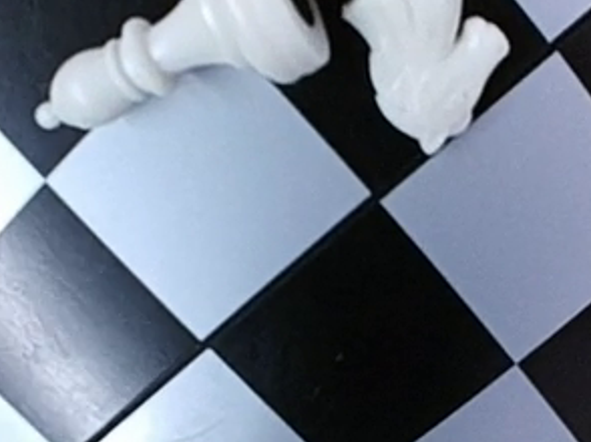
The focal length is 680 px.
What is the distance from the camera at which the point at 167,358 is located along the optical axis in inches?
3.77

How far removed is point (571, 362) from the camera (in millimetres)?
94

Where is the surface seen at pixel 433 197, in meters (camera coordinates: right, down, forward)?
(0.018, -0.003, 0.090)

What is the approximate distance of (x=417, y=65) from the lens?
0.078 metres

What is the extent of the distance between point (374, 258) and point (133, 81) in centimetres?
3.9

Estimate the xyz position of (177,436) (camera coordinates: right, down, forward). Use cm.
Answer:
(-1.8, 3.2, 9.9)

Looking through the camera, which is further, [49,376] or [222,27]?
[49,376]

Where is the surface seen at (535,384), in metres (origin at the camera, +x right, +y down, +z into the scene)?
(0.036, 0.024, 0.095)

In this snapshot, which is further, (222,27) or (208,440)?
(208,440)

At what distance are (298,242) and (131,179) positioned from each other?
24mm

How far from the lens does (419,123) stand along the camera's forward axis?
0.270 feet

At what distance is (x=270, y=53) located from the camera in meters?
0.071

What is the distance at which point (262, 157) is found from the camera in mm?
89

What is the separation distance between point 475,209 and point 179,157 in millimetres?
40

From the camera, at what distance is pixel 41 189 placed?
9.1 centimetres

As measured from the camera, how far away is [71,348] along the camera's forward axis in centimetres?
9.6

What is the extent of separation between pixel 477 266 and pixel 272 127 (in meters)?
0.033

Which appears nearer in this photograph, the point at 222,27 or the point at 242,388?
the point at 222,27

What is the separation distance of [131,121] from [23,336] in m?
0.036

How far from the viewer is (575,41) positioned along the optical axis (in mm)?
85

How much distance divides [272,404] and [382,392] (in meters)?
0.016
